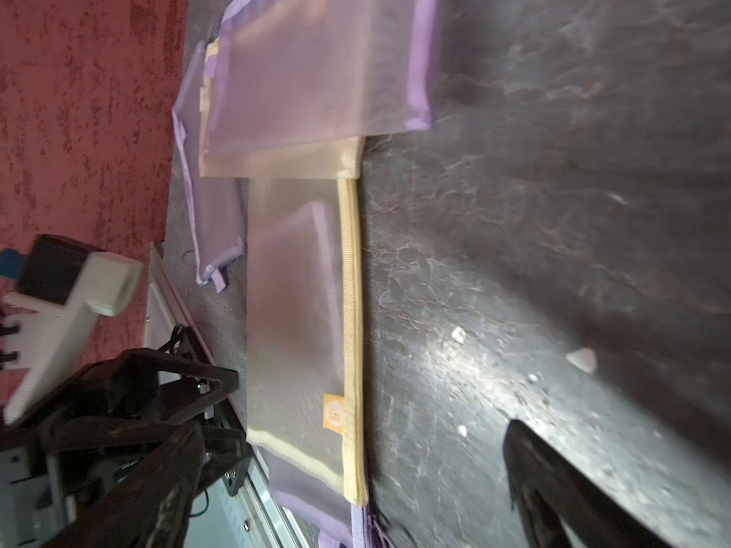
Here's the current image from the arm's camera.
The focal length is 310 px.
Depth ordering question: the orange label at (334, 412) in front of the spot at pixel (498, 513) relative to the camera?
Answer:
no
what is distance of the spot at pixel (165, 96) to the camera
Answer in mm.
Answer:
about 444 mm
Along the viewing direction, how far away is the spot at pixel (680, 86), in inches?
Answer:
about 4.0 in
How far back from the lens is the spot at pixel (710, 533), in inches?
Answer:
about 4.1 in
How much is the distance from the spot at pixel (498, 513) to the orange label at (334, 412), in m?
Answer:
about 0.097 m
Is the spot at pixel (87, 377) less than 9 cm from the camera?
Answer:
no
